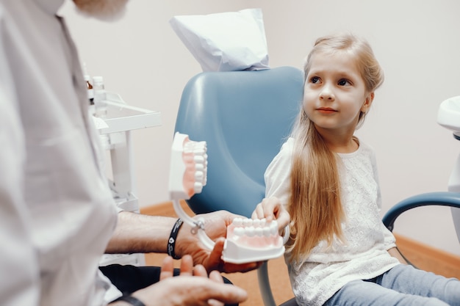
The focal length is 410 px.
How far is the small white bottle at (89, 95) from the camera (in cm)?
145.9
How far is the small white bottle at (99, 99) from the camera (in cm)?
165.1
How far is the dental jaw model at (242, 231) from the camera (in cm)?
68.4
